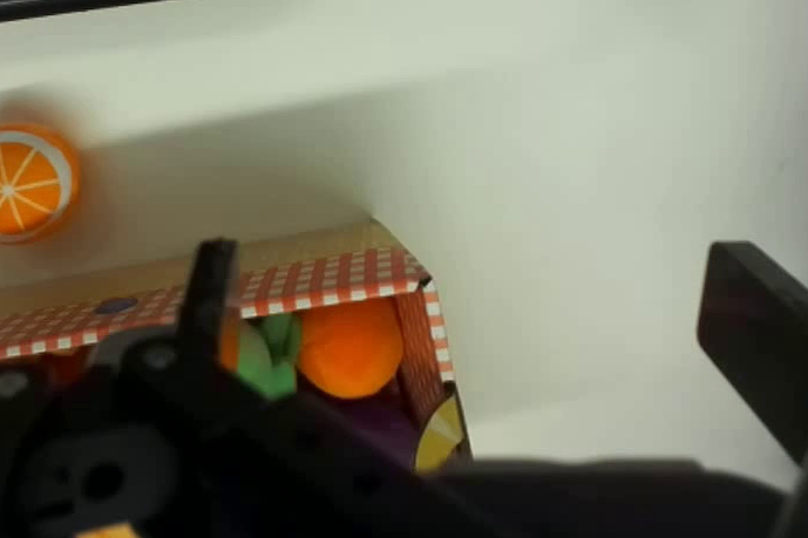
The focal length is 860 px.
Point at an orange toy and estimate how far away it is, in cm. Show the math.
Position in the image: (18, 164)
Opposite edges: (10, 124), (33, 239)
Size in pixels = sqrt((33 - 10)^2 + (239 - 124)^2) = 117 px
Real size: about 5.2 cm
Depth = focal length * real size / size in pixels = 860 * 5.2 / 117 = 38.2 cm
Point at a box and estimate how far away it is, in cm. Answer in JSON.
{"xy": [335, 266], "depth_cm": 35.3}
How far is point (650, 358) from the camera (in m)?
0.448
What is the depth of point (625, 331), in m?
0.442
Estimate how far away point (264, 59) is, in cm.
38.9
